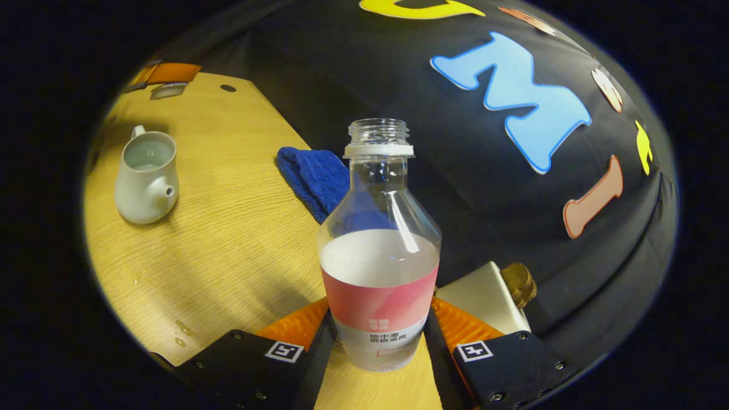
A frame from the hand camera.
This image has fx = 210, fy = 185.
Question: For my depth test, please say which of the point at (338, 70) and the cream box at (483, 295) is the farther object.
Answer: The point at (338, 70).

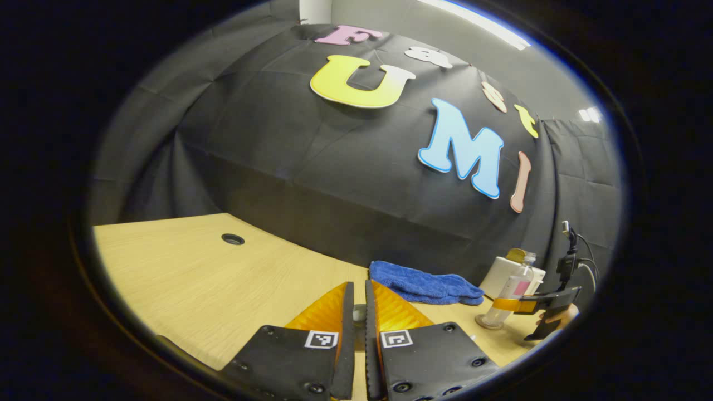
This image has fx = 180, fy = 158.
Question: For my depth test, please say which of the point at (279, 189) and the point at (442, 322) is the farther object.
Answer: The point at (279, 189).

